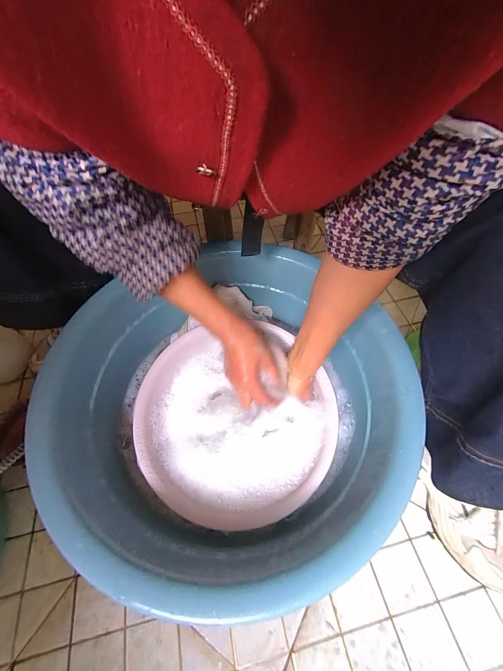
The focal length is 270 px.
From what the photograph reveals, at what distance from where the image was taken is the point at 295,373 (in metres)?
0.41

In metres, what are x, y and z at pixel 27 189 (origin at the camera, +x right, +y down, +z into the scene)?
(-0.189, -0.123, 0.229)

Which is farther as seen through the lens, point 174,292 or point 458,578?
point 458,578

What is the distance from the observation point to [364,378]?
0.42m

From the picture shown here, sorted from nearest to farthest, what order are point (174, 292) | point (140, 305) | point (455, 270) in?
point (455, 270), point (174, 292), point (140, 305)

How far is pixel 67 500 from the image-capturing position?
0.29m

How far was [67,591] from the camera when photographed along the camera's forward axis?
1.296ft

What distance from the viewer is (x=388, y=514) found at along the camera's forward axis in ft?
0.90

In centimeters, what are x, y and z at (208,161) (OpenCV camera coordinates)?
(-3.3, -13.1, 20.7)

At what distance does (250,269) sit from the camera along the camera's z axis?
517mm

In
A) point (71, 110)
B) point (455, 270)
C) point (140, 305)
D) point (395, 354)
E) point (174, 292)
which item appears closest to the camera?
point (71, 110)

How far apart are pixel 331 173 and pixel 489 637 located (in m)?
0.60

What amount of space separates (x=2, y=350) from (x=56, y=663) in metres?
0.51

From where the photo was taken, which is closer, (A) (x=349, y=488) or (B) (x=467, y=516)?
(A) (x=349, y=488)

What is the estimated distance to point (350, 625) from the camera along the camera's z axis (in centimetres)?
37.6

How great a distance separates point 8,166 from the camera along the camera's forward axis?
0.23 metres

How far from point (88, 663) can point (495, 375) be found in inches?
23.84

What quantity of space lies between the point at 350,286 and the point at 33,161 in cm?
30.6

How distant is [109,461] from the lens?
394 mm

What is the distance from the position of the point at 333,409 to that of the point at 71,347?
389 millimetres

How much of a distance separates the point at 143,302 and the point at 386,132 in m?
0.44

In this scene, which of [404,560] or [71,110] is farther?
[404,560]

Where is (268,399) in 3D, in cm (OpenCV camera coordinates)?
(2.4, 9.0, 38.5)
